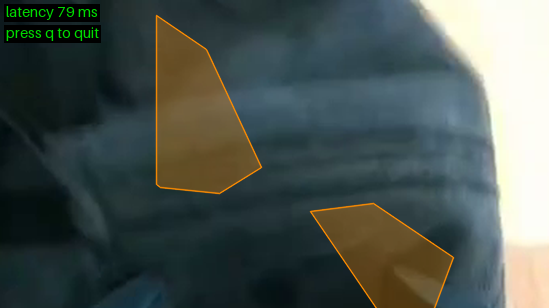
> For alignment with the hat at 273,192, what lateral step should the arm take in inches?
0.1 inches left.
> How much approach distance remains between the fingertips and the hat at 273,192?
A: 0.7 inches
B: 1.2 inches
A
